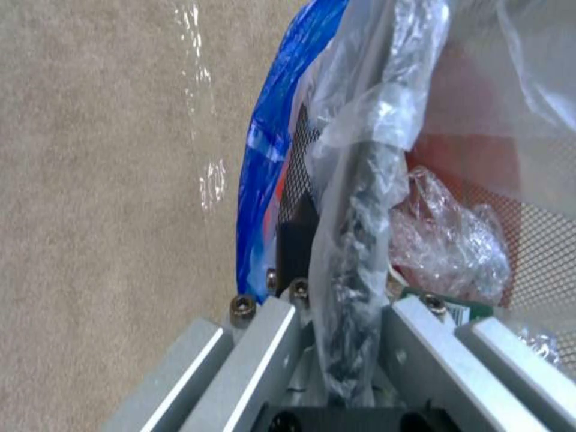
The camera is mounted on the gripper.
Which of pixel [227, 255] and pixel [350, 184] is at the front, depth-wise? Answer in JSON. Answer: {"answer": "pixel [350, 184]"}
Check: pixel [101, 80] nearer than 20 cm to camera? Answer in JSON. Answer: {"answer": false}
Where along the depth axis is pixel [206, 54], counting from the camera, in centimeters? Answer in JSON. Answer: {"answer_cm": 47.7}
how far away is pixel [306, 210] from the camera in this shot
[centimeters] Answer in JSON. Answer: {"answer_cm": 14.5}
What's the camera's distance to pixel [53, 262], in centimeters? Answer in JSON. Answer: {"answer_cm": 37.5}
